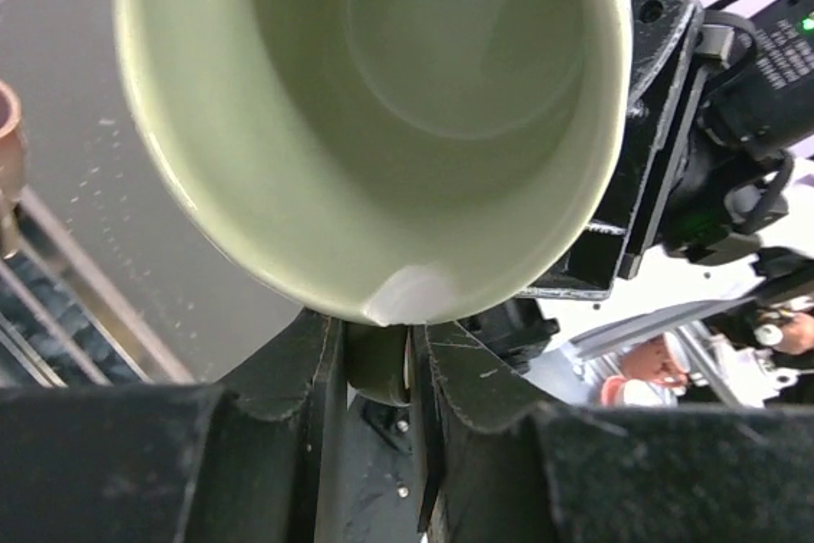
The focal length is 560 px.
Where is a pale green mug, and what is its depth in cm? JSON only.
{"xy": [373, 62], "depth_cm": 15.0}
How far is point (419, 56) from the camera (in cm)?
14.6
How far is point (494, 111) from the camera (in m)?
0.142
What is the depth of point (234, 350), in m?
0.433
